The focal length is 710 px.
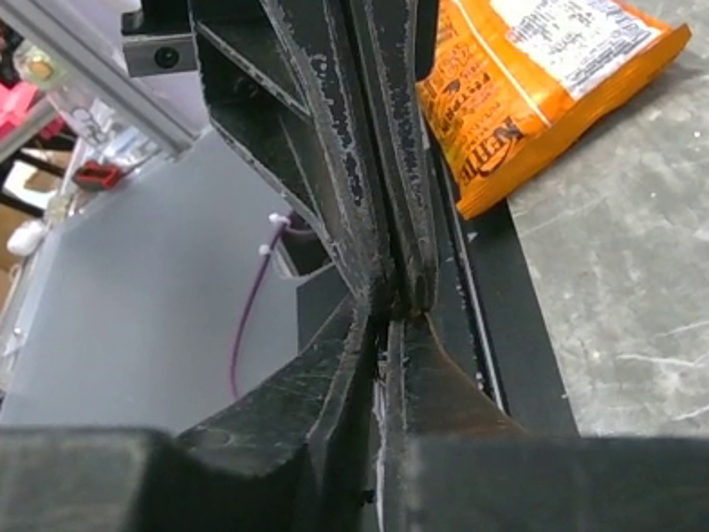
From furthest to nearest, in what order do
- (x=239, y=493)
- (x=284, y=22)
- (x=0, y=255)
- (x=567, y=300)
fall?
(x=0, y=255) → (x=567, y=300) → (x=284, y=22) → (x=239, y=493)

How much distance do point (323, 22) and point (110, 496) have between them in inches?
4.01

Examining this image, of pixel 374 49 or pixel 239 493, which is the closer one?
pixel 239 493

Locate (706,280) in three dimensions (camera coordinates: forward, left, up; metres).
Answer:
(0.332, -0.171, -0.007)

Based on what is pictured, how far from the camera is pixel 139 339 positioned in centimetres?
63.2

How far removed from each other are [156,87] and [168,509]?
2.649ft

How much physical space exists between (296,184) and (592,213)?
288 millimetres

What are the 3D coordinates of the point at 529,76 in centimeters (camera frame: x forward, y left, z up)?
(43.9, -11.2, 12.1)

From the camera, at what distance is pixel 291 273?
1.783 ft

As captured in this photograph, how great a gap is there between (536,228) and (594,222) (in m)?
0.037

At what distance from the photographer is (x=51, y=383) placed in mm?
694

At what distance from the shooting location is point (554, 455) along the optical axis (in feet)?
0.109

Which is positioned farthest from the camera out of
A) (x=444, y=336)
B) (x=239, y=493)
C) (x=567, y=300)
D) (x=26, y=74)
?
(x=26, y=74)

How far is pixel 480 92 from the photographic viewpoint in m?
0.465

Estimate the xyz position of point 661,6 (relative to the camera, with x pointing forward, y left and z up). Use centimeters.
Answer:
(45.6, -20.9, 17.7)

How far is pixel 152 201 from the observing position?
780 mm

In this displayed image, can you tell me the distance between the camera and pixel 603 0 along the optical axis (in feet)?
1.410

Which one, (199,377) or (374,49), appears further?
(199,377)

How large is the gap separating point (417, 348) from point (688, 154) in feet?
1.083

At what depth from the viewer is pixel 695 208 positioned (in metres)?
0.357

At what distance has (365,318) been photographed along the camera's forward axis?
12.4cm

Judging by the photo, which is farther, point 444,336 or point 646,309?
point 444,336

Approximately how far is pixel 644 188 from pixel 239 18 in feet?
0.971
